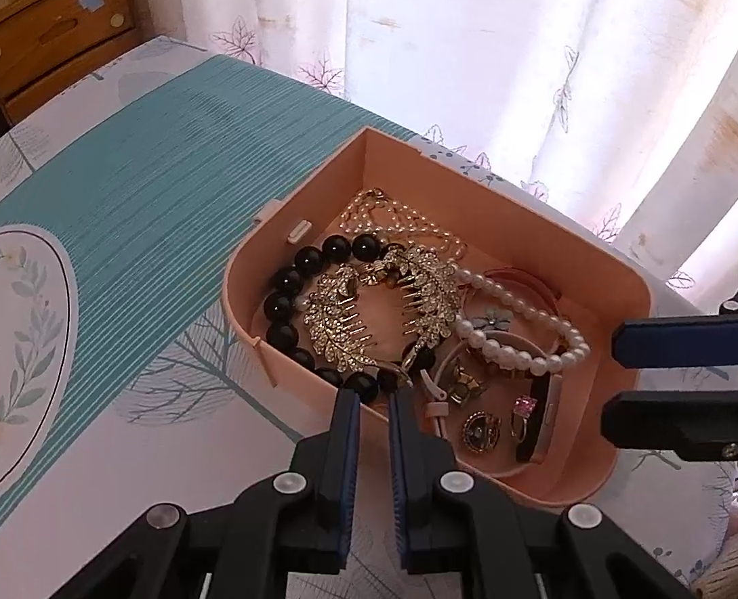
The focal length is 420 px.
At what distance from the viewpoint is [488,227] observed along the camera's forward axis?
0.715ft

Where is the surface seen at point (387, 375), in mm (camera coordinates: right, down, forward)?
(8, 33, 177)

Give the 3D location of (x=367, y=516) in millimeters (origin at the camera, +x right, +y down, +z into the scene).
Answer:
(-1, 94, 162)

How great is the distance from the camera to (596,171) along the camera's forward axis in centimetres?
29.5

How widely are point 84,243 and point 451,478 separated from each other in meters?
0.258

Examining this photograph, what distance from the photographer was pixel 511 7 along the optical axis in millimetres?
274

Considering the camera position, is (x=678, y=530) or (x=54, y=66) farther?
(x=54, y=66)

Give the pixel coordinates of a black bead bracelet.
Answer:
(288,293)

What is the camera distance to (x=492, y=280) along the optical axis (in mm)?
222

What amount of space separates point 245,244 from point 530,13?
0.308m

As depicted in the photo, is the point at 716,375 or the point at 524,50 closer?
the point at 716,375

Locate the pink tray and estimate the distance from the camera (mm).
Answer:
(528, 482), 170 mm

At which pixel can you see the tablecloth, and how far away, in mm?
(116, 242), 225 mm

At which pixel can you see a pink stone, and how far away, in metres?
(522, 407), 0.169 metres

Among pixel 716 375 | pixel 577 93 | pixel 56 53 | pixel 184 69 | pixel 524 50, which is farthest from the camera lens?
pixel 56 53

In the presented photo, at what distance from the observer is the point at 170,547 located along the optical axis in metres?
0.058

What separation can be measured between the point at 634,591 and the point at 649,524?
16.4 cm

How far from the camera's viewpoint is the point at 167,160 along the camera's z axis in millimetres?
264

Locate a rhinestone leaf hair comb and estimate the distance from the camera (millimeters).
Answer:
(432, 294), 187 millimeters

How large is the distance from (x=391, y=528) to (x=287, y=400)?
0.075 metres

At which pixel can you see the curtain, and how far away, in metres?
(522, 32), 0.291 metres

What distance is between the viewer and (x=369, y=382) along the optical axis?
178 mm

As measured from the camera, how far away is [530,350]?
175 mm
